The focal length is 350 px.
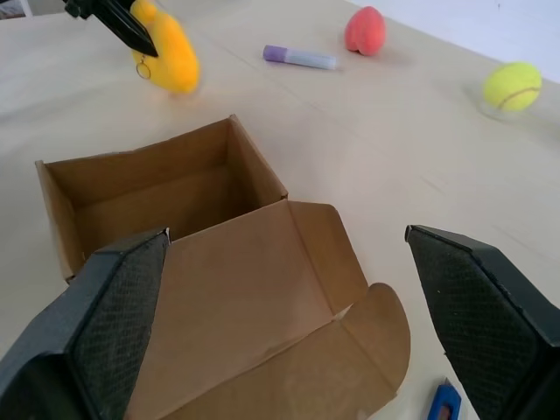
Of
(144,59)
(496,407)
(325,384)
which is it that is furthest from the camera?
(144,59)

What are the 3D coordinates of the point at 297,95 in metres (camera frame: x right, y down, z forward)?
(0.031, -0.151, 0.456)

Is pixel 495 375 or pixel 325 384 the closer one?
pixel 495 375

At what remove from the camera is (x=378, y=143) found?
0.39m

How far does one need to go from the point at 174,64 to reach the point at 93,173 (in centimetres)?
18.1

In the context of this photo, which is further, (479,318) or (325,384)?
(325,384)

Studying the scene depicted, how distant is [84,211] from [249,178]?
0.13 m

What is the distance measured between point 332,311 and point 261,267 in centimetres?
6.0

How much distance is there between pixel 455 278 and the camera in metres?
0.08

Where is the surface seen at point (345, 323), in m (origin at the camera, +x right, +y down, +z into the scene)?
(0.048, 0.076, 0.234)

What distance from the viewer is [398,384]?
8.06 inches

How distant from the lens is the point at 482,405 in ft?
0.23

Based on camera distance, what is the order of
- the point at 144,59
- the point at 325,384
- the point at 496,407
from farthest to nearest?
the point at 144,59 > the point at 325,384 > the point at 496,407

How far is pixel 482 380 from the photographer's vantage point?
2.71 inches

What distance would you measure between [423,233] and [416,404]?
0.15 m

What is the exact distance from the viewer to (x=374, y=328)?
0.730ft

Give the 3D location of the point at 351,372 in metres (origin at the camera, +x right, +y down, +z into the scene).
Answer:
(0.047, 0.099, 0.211)

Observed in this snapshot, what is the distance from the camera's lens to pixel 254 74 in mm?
493

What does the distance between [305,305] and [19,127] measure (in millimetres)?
363

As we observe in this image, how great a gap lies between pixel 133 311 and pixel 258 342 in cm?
15.6

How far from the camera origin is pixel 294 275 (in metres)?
0.23

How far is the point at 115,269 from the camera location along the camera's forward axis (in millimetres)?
68

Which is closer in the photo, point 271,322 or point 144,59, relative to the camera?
point 271,322
